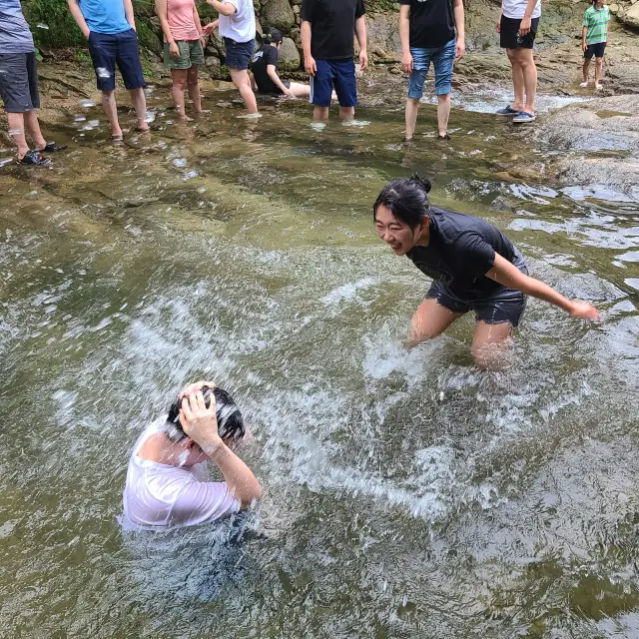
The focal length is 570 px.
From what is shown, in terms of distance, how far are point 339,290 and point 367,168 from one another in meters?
2.81

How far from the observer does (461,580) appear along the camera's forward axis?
2264 millimetres

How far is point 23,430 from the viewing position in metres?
3.04

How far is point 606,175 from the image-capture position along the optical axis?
19.4 feet

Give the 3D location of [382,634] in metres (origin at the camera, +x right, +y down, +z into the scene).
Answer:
(0.23, 1.16, 2.09)

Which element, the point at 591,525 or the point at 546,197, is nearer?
the point at 591,525

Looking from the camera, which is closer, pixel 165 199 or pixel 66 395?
pixel 66 395

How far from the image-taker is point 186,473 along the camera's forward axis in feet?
7.96

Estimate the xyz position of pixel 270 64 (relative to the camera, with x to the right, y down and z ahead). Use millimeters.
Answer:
(-893, -4610, 10266)

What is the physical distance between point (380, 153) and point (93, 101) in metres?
5.45

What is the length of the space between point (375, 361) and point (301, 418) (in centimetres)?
70

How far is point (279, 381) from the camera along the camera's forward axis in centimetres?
342

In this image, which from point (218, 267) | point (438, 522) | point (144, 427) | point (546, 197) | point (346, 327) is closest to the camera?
point (438, 522)

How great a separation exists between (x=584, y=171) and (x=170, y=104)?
6.71 m

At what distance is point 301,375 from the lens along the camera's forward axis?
346cm

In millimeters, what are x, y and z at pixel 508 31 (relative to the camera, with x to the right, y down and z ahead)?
(2477, -3771, 7438)

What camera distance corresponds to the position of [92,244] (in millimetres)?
4906

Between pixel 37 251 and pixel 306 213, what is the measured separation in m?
2.38

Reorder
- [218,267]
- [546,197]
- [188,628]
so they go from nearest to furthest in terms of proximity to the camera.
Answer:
[188,628]
[218,267]
[546,197]

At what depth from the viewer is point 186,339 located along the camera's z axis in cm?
382

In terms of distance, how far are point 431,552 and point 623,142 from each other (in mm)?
6204

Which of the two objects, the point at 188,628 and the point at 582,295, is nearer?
the point at 188,628

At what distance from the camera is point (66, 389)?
333 cm
